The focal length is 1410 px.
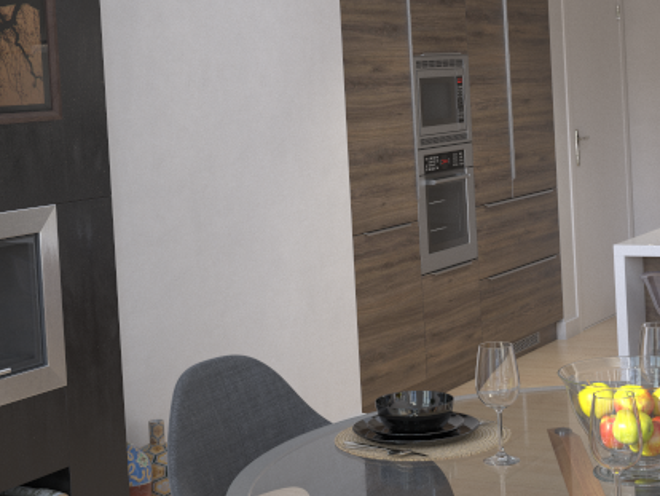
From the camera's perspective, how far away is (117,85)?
4650 millimetres

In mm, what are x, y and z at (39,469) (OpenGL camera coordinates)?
(-796, -603, -3922)

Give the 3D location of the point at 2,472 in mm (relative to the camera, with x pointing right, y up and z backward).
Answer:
(-870, -594, -3804)

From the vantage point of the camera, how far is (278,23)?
17.9 feet

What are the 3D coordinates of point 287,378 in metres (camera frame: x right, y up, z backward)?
(-0.16, -0.51, -5.56)

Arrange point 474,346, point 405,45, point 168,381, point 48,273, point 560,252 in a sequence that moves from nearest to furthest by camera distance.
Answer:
1. point 48,273
2. point 168,381
3. point 405,45
4. point 474,346
5. point 560,252

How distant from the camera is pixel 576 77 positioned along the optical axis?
319 inches

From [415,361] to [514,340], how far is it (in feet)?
3.84

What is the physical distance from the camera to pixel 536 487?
8.27 feet

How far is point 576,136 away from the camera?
26.5 ft

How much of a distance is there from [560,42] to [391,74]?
1.98m

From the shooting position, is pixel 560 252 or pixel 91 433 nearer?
pixel 91 433

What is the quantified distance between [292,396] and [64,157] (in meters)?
1.10

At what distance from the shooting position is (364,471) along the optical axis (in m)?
2.68

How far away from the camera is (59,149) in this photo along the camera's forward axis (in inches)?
156

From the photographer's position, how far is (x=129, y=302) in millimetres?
4735

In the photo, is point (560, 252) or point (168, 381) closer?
point (168, 381)

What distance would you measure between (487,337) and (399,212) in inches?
43.1

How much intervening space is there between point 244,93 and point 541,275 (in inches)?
114

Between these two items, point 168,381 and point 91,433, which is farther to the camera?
point 168,381

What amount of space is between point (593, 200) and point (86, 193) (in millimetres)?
4829

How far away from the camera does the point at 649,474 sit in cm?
251

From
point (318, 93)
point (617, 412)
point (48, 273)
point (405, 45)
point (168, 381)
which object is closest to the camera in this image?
point (617, 412)
